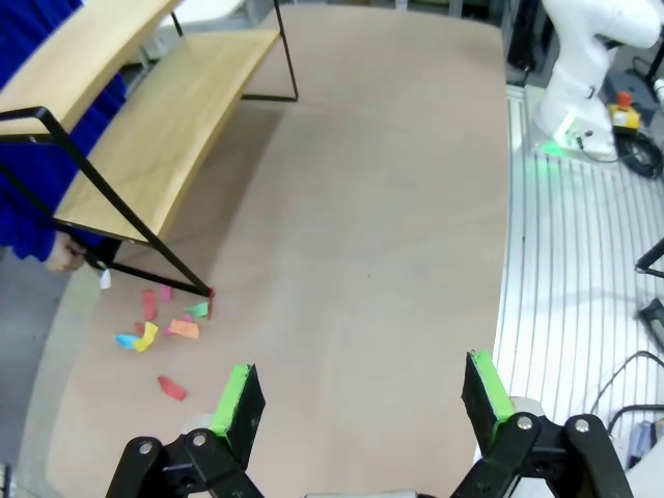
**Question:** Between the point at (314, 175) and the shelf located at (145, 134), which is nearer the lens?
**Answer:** shelf located at (145, 134)

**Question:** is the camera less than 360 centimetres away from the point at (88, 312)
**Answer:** yep

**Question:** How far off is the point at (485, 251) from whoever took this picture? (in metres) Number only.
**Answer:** 0.507

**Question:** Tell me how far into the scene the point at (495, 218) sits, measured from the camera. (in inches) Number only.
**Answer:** 20.8

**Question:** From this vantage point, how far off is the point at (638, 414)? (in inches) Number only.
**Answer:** 18.8

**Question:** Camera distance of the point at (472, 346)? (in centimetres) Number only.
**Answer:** 45.2

